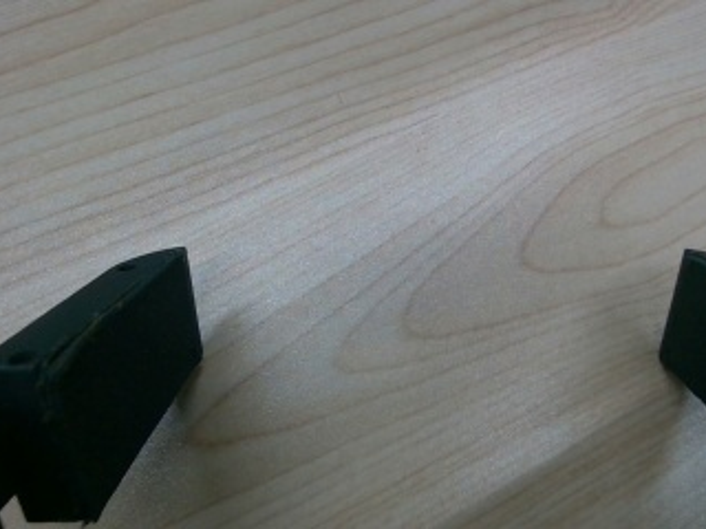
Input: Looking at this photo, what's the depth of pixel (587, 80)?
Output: 17.6 centimetres.
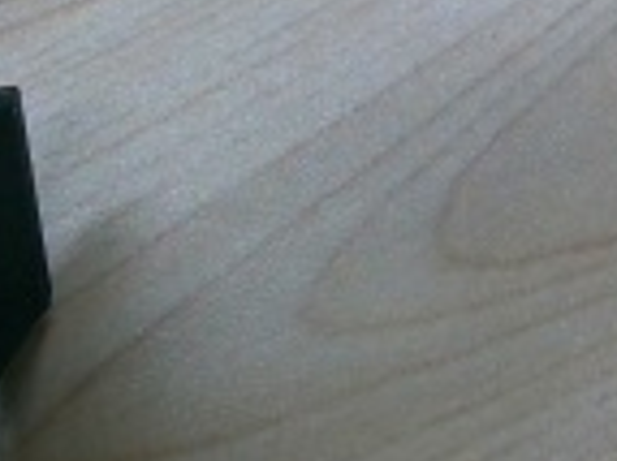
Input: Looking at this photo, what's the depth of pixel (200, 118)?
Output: 15.2 centimetres.
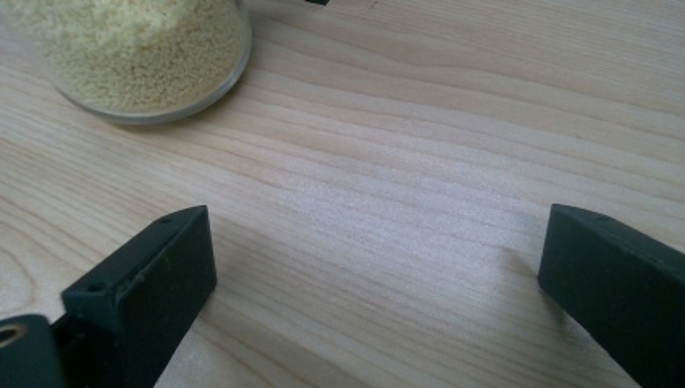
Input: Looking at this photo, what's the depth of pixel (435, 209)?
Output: 14.7 centimetres.
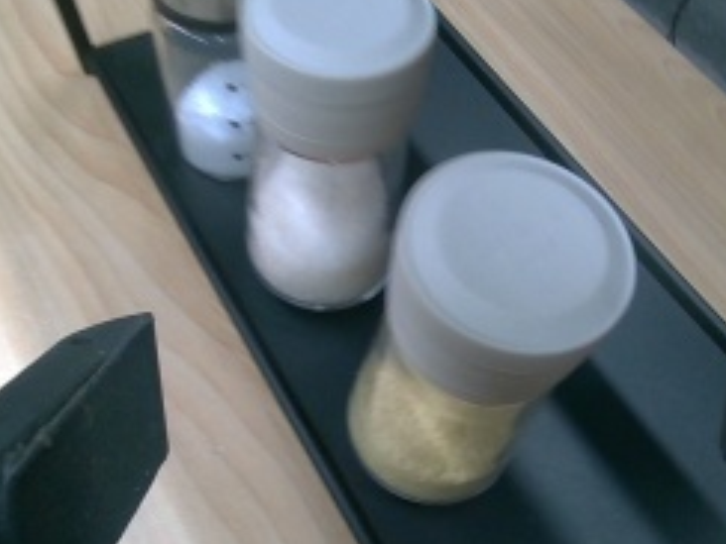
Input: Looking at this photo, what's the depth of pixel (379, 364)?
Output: 22.2 centimetres.
